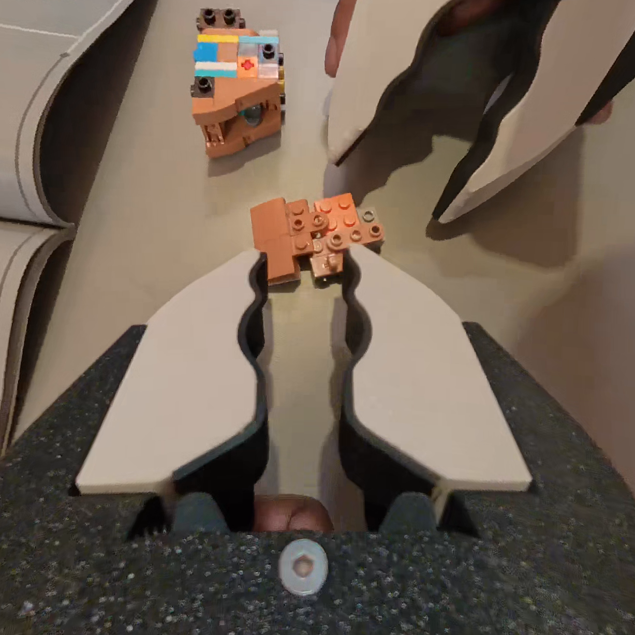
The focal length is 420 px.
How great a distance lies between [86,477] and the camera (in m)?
0.065

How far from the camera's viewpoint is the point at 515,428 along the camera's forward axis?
0.073m

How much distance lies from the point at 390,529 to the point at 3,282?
155mm

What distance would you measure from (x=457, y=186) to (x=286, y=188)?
0.237 feet

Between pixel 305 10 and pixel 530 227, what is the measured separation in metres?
0.153

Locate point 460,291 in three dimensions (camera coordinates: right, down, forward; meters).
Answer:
(0.061, -0.012, 0.178)

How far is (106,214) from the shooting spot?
17.6cm

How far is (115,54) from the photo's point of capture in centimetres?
18.8

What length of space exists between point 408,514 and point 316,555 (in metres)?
0.015

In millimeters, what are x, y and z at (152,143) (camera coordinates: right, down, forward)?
(-75, -81, 182)

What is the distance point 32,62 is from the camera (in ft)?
0.481

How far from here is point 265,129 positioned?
0.584ft

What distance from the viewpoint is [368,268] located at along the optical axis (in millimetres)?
113

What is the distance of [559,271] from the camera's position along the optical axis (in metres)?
0.182

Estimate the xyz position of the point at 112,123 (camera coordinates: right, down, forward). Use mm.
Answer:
(-94, -90, 183)

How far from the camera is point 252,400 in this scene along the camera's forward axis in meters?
0.077

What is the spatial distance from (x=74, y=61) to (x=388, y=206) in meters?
0.137
